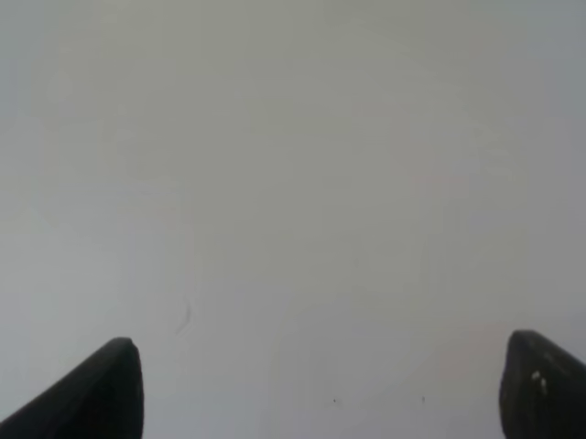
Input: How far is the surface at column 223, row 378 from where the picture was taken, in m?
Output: Approximately 0.324 m.
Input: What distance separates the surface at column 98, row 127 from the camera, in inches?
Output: Around 14.5 in.
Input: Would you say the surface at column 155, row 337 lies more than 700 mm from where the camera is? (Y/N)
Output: N.
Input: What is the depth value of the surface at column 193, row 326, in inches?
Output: About 13.1 in.
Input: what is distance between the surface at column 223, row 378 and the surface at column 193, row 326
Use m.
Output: 0.035 m
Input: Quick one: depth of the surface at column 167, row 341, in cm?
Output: Estimated at 32.9 cm.
